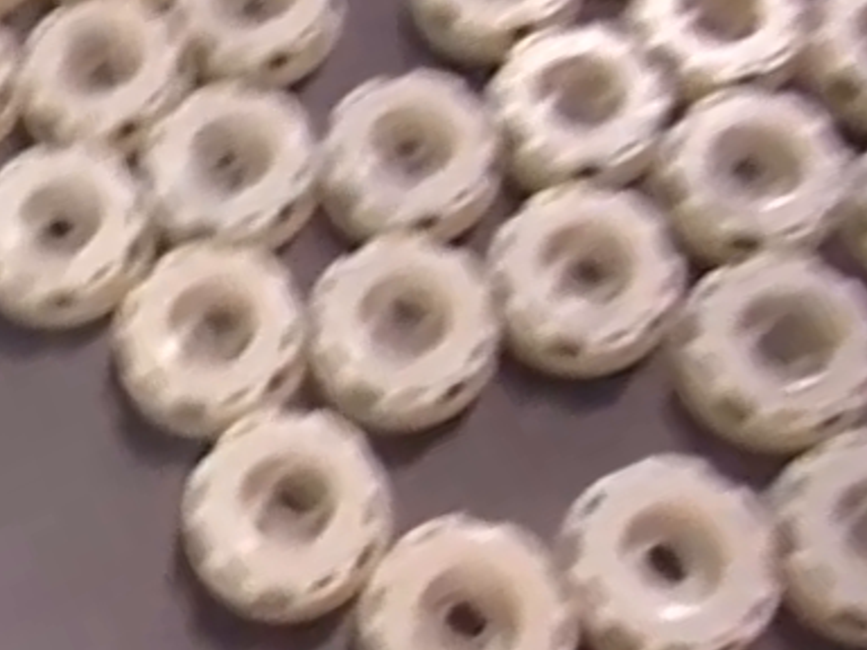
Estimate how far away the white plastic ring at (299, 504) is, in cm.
46.1
